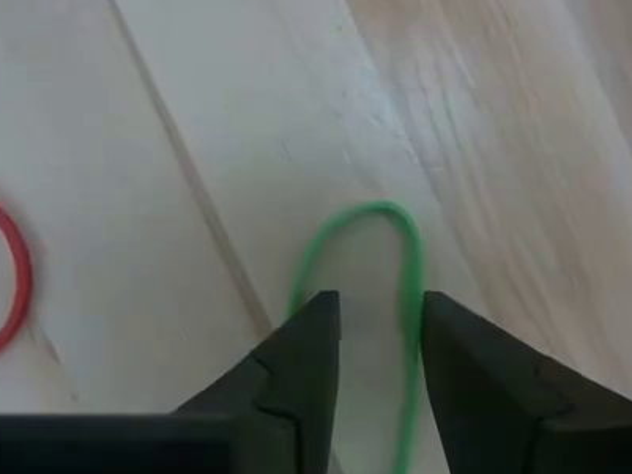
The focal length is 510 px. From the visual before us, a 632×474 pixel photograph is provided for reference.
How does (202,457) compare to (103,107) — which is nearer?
(202,457)

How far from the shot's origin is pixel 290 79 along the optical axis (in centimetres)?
10.0

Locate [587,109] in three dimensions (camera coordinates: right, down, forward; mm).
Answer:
(55, -26, 103)

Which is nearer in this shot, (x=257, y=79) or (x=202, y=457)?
(x=202, y=457)

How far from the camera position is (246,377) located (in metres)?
0.07

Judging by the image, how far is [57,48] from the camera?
9.9 centimetres

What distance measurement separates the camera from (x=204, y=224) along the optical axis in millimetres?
102

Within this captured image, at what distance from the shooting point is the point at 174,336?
0.10 m

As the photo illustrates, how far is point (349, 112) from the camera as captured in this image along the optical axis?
0.10 metres

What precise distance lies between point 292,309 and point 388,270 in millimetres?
21

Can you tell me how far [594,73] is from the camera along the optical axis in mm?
102

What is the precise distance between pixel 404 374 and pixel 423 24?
0.231 feet

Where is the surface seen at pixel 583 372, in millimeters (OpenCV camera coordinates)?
(56, 28, 106)

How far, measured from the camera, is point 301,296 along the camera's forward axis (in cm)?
10.3

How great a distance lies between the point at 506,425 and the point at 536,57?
73mm

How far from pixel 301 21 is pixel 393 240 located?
0.05m
